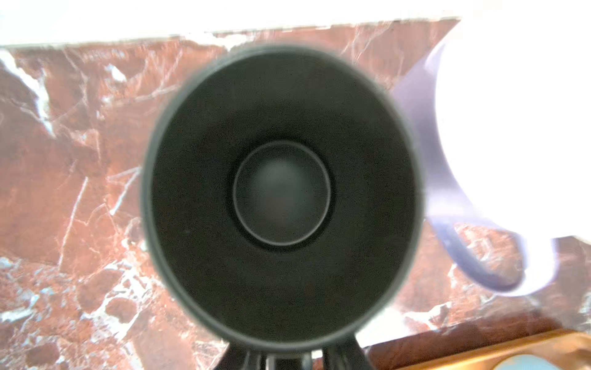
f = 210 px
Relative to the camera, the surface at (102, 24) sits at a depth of 0.156 metres.
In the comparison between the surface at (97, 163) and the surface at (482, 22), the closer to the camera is the surface at (482, 22).
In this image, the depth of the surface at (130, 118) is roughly 0.147 metres.
